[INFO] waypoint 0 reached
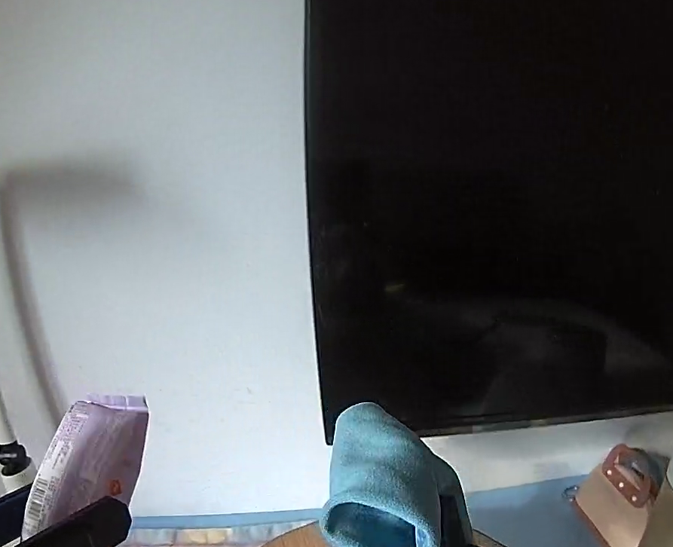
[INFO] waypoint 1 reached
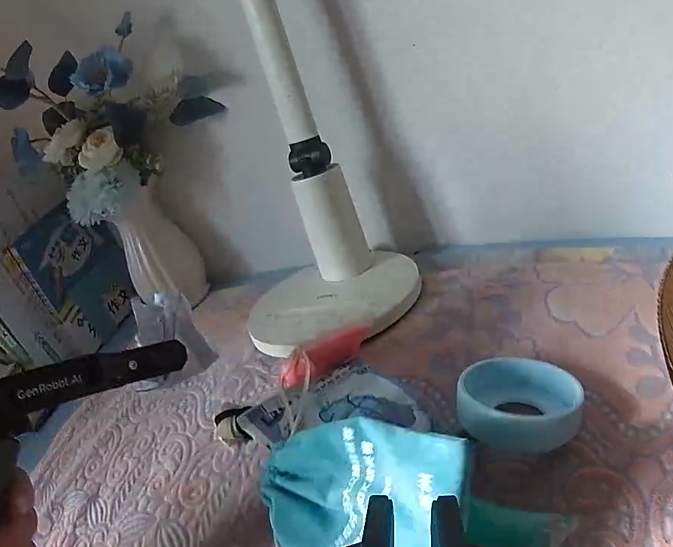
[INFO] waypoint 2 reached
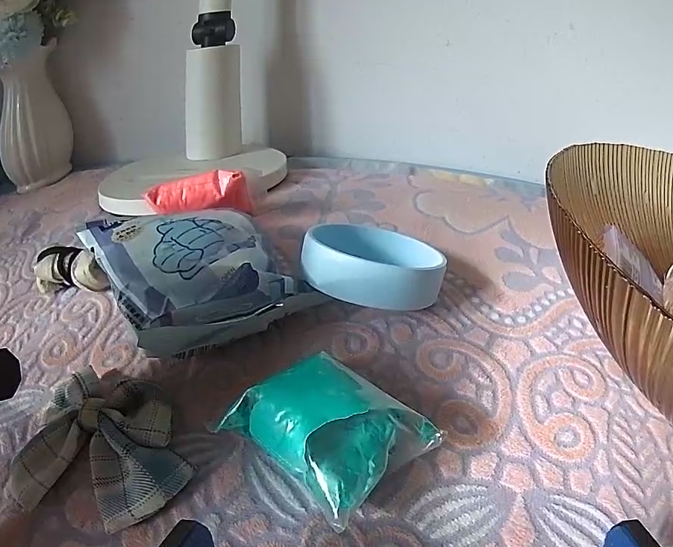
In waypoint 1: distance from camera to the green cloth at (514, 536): 5.9 inches
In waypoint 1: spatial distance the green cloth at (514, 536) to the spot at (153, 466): 11.0 inches
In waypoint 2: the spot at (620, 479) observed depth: 5.1 inches
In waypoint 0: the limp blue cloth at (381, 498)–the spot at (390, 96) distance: 10.0 inches
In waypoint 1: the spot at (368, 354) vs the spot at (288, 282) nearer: the spot at (368, 354)
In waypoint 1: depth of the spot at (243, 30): 16.0 inches
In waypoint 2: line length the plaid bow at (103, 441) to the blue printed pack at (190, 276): 2.9 inches
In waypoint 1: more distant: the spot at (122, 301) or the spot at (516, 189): the spot at (122, 301)
